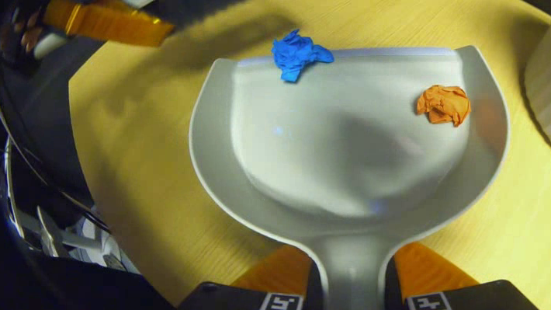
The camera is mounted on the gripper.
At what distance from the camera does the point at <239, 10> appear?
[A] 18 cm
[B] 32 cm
B

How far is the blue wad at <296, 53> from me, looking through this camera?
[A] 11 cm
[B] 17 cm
B

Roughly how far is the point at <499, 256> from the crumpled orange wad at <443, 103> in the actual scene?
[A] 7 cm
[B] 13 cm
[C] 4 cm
B

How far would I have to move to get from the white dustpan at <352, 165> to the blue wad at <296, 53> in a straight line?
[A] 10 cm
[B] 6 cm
A

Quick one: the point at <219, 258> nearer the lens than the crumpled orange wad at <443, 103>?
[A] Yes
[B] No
B

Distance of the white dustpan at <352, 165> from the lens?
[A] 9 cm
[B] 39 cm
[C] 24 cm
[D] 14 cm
D

